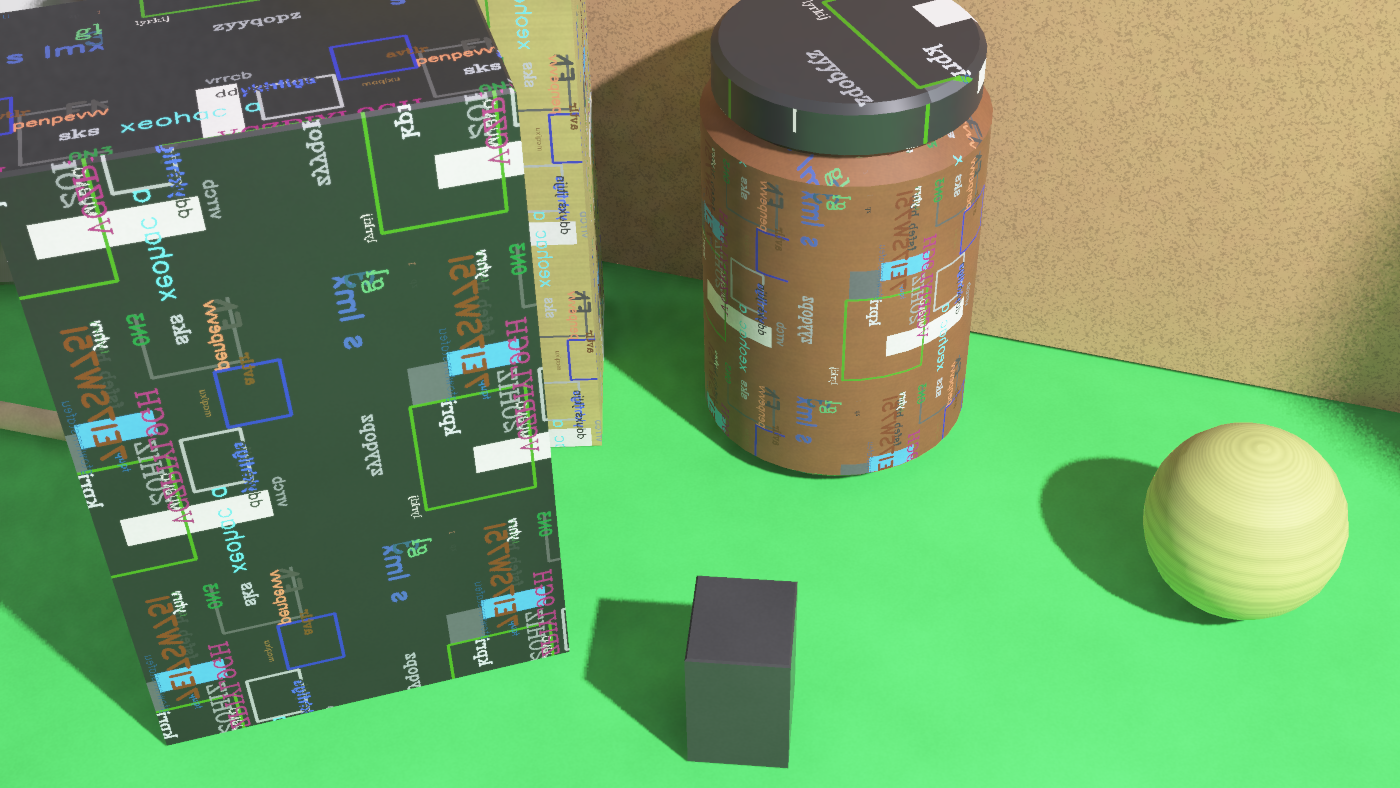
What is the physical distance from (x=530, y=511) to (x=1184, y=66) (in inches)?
8.15

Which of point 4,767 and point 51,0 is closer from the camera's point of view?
point 4,767

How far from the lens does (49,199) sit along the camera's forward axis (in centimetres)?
33.2

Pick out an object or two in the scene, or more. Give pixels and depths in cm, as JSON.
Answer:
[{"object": "jar", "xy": [841, 226], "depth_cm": 43.7}]

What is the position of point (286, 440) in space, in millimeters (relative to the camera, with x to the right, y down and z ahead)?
(-88, 10, 383)

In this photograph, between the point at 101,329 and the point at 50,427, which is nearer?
the point at 101,329

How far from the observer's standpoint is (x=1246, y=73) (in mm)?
464

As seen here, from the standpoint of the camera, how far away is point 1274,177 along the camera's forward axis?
0.480 meters

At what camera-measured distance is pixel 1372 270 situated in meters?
0.488

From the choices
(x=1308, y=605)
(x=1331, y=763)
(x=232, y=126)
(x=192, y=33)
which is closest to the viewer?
(x=232, y=126)

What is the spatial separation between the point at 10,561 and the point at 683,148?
222mm

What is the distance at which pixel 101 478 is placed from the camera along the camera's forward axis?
1.231 ft

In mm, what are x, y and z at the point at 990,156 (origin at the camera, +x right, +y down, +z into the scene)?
(82, -67, 504)

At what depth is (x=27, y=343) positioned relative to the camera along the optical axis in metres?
0.551

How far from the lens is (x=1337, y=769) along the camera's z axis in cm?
42.1

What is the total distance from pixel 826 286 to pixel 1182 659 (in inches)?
5.05

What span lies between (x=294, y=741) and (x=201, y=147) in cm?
16.2

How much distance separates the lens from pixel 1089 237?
51.1cm
